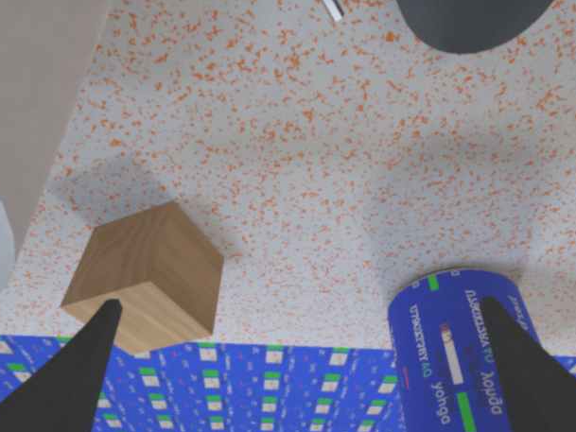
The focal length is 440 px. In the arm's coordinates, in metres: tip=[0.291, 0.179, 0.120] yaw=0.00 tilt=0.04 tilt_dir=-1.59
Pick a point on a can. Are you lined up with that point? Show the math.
Can: at (453, 374)
Where the gripper would land: (301, 159)
Error right in the picture ≈ 0.059 m
Error up in the picture ≈ -0.064 m
Picture right, in the arm's axes = (cos(yaw), sin(yaw)) = (cos(0.00), sin(0.00)) = (1.000, 0.000)
Picture up, in the arm's axes = (-sin(yaw), cos(yaw)) = (0.000, 1.000)
Move = error right × picture right + error up × picture up = 0.059 × (1.000, 0.000) + (-0.064) × (0.000, 1.000) = (0.059, -0.064) m
Target = tip + move = (0.291, 0.179) + (0.059, -0.064) = (0.350, 0.115) m
Distance to move = √(0.059² + (-0.064)²) = 0.087 m
Lined up (within 0.02 m)? 0.087 ≥ 0.02, so no
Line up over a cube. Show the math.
Cube: at (149, 279)
Where the gripper would land: (301, 159)
Error right in the picture ≈ -0.051 m
Error up in the picture ≈ -0.020 m
Picture right, in the arm's axes = (cos(yaw), sin(yaw)) = (cos(0.00), sin(0.00)) = (1.000, 0.000)
Picture up, in the arm's axes = (-sin(yaw), cos(yaw)) = (0.000, 1.000)
Move = error right × picture right + error up × picture up = -0.051 × (1.000, 0.000) + (-0.020) × (0.000, 1.000) = (-0.051, -0.020) m
Target = tip + move = (0.291, 0.179) + (-0.051, -0.020) = (0.240, 0.159) m
Distance to move = √((-0.051)² + (-0.020)²) = 0.055 m
Lined up before the move (within 0.02 m)? 0.055 ≥ 0.02, so no
